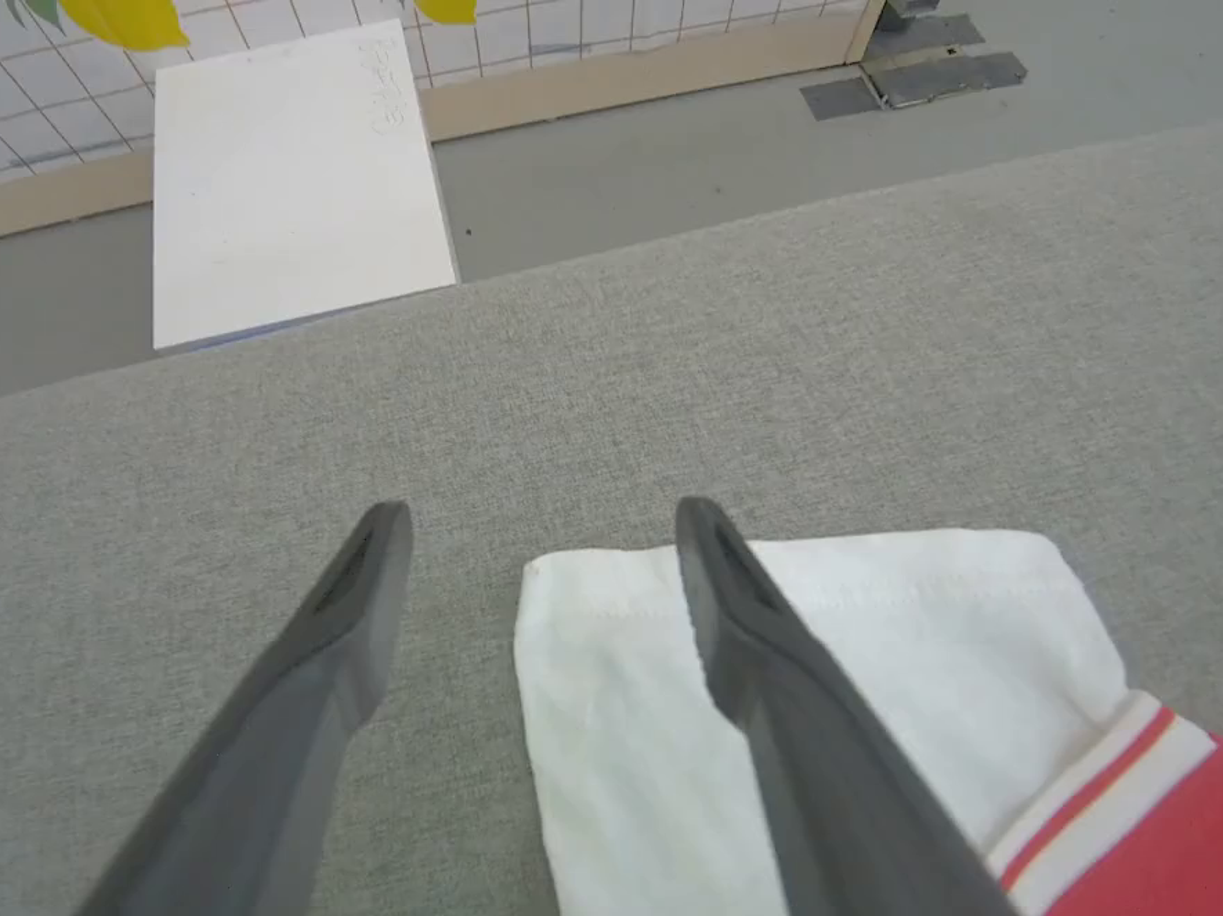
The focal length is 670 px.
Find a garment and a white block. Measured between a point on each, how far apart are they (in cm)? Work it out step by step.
Garment: at (1200, 872), depth: about 13.3 cm
White block: at (296, 195), depth: about 51.5 cm
Difference across the image: about 43.4 cm
Depth difference = 51.5 - 13.3 = 38.2 cm
Straight-line distance = sqrt(difference across the image^2 + depth difference^2) = sqrt(43.4^2 + 38.2^2) = 57.8 cm
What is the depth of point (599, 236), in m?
0.661
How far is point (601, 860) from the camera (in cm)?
14.7
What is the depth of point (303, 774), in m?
0.067
